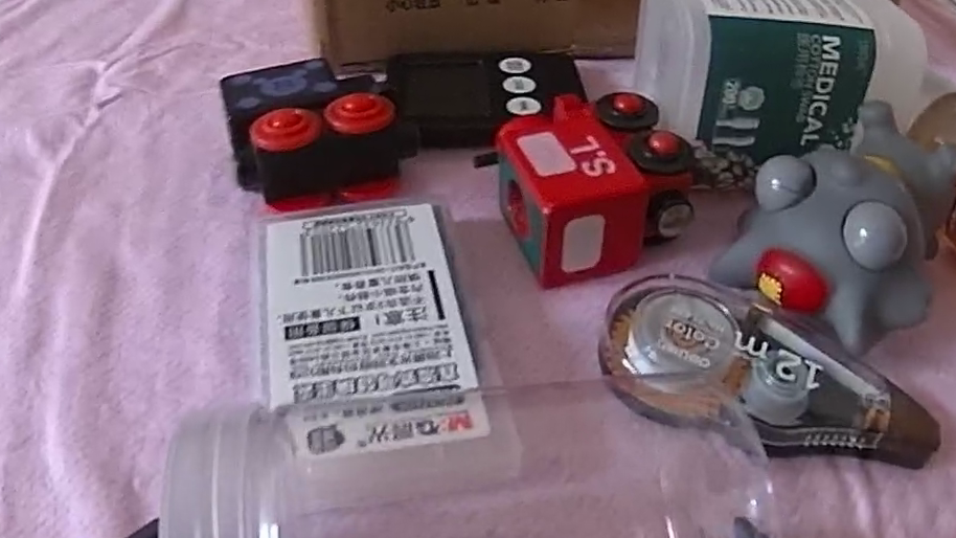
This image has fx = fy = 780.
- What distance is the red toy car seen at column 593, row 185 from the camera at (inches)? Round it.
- Around 7 inches
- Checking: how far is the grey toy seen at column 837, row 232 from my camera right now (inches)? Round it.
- Around 7 inches
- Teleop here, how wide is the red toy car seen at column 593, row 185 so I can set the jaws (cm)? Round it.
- Around 5 centimeters
